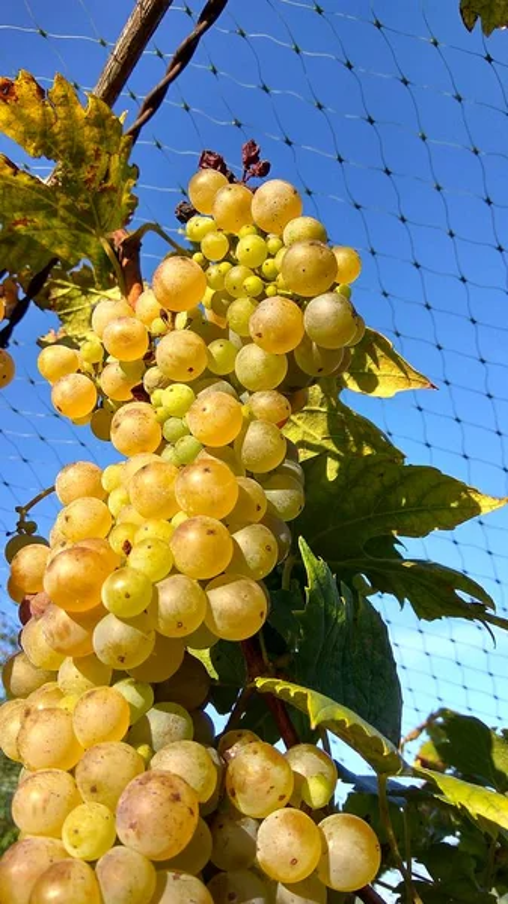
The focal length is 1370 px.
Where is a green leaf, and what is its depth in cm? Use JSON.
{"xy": [347, 650], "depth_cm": 30.9}
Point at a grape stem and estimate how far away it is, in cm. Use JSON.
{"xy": [269, 698], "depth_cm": 28.6}
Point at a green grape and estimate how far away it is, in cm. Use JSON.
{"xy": [157, 815], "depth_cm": 24.2}
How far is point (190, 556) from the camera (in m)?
0.267
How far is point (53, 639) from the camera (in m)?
0.273
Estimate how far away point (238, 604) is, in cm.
26.7
